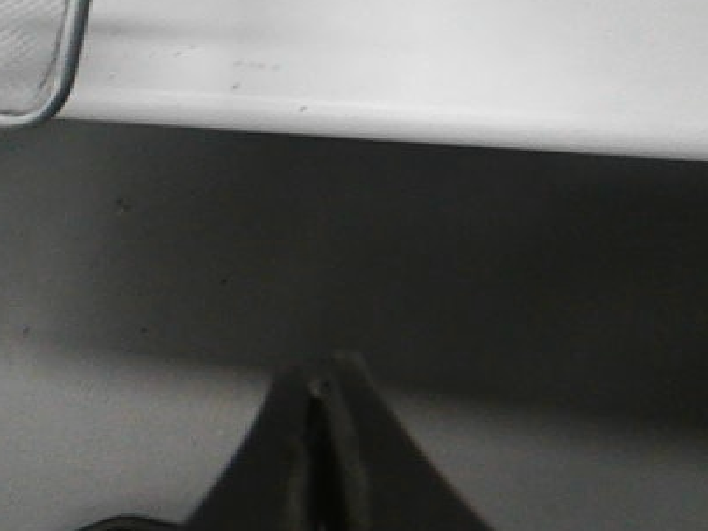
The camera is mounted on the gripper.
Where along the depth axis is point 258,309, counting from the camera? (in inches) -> ~44 inches
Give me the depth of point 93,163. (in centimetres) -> ~121 centimetres
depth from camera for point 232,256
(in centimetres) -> ~115 centimetres
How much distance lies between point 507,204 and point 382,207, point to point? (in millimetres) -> ~159 millimetres
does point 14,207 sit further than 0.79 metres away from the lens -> yes
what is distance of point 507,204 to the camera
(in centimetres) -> ~111 centimetres
